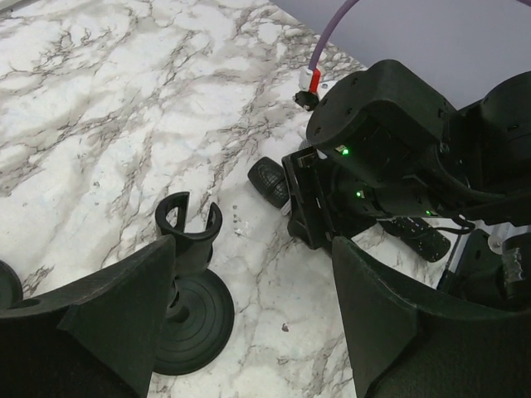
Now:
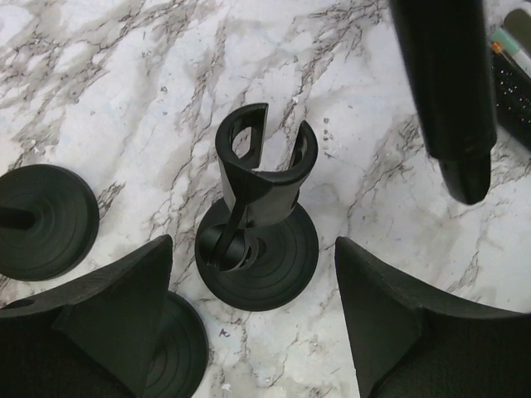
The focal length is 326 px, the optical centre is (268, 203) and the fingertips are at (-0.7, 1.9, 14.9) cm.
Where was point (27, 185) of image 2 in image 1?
out of view
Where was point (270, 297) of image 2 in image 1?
[194, 358]
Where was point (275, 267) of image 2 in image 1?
[198, 329]
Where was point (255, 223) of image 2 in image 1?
[180, 276]
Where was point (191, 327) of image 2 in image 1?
out of view
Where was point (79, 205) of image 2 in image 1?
[3, 290]
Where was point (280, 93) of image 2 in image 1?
[197, 186]
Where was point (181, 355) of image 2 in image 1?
out of view
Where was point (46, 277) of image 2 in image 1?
out of view
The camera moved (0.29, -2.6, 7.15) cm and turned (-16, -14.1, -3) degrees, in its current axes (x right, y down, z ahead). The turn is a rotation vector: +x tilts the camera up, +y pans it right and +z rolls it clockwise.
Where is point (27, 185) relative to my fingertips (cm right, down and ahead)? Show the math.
Same point in image 1: out of view, so can't triangulate
Depth ≈ 29.7 cm
Right of the camera ≈ -22.2 cm
Down from the camera ≈ -1.6 cm
From the fingertips = (right, down, depth) − fingertips = (-22.2, -1.6, 29.7) − (-0.7, 1.9, 14.9) = (-21.5, -3.5, 14.8) cm
Is that point where the fingertips would close? no
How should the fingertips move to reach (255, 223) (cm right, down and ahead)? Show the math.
Same point in image 1: (180, 276)
Lens distortion: small
Without the rotation = (180, 276) rotated by (16, 14.1, 3) degrees = (263, 180)
Parallax in y = 180 − 223 = -43 px
Pixels from centre = 180 − 203 = -23 px
Depth = (focal length × move down − pixels from centre × move ahead) ÷ parallax = (326 × (-2.6) − (-23) × 7.15) ÷ (-43) = (-847.6 − (-164.45)) ÷ (-43) = -683.15 ÷ (-43) = 15.9 cm
Right of the camera = (x − centre x) × depth ÷ focal length = (255 − 268) × 15.9 ÷ 326 = -0.6 cm
Down from the camera = (y − centre y) × depth ÷ focal length = (223 − 203) × 15.9 ÷ 326 = 1.0 cm
From the fingertips = (right, down, depth) − fingertips = (-0.6, 1.0, 15.9) − (-0.7, 1.9, 14.9) = (0.1, -0.9, 1.0) cm
Is that point where the fingertips would close? maybe
